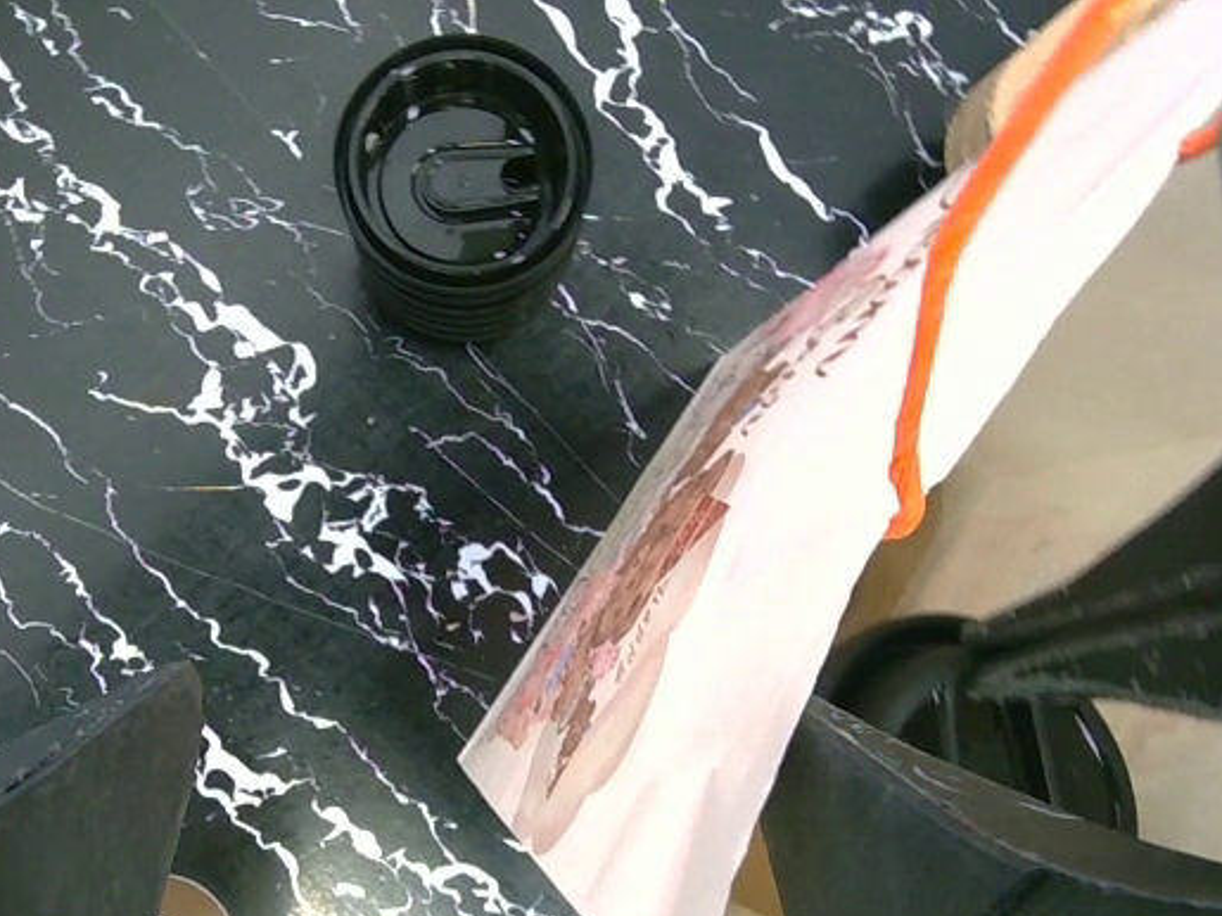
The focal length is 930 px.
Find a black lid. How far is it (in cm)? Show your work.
Location: (461, 138)
Edge pixels: (349, 224), (588, 136)
Apparent size = sqrt((588 - 349)^2 + (224 - 136)^2) = 255 px
True size ≈ 8.8 cm
Distance from the camera = focal length * true size / apparent size = 930 * 8.8 / 255 = 32.1 cm
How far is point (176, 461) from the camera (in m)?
0.378
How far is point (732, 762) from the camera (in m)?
0.136
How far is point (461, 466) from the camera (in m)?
0.390
